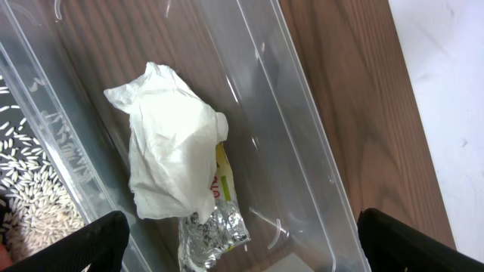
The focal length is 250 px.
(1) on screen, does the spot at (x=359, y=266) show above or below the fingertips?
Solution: Below.
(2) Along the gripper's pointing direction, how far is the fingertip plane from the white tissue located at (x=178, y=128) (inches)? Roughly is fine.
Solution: 4 in.
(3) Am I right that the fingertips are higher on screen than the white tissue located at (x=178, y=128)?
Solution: No.
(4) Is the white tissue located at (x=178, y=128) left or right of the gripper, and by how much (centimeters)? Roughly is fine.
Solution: 5 cm left.
